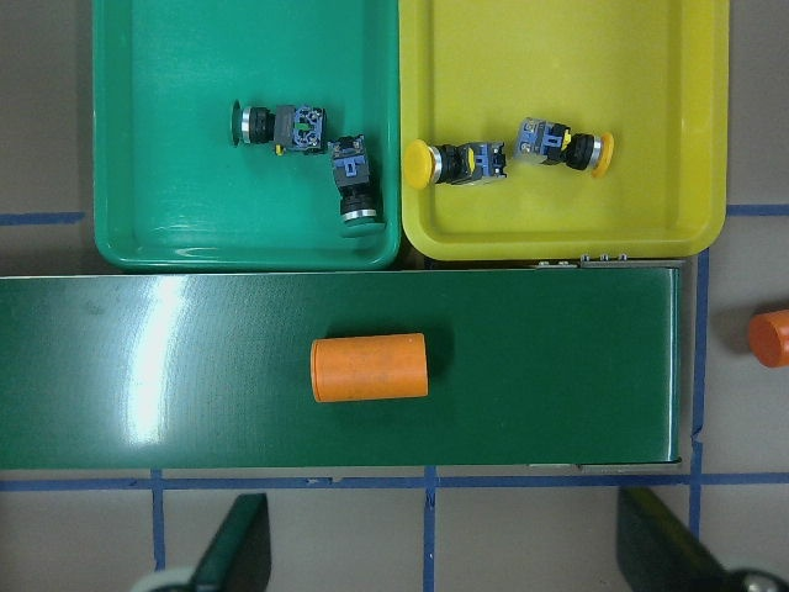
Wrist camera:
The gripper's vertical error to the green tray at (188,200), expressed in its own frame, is 103 mm up.
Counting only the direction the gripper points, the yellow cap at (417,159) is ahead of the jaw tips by 296 mm.
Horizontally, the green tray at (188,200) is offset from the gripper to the left.
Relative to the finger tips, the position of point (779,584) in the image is lower.
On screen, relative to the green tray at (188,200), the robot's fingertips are lower.
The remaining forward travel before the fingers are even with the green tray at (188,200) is 347 mm.
